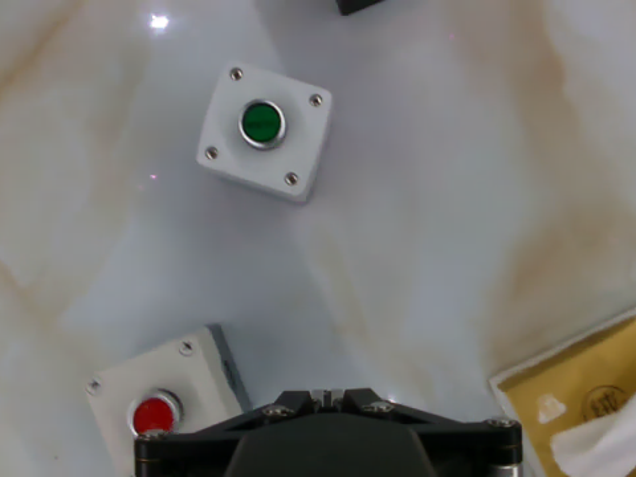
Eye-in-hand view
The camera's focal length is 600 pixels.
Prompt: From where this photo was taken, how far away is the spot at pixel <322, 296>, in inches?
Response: Looks like 17.6 in.

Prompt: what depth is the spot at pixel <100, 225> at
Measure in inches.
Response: Around 17.9 in.

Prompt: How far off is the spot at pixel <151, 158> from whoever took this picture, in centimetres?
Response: The camera is 45.6 cm from the spot at pixel <151, 158>.

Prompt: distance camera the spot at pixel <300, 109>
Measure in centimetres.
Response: Looks like 38.0 cm.

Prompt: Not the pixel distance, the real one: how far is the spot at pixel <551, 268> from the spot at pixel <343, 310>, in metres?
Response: approx 0.159 m

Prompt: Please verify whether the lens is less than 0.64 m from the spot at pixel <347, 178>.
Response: yes

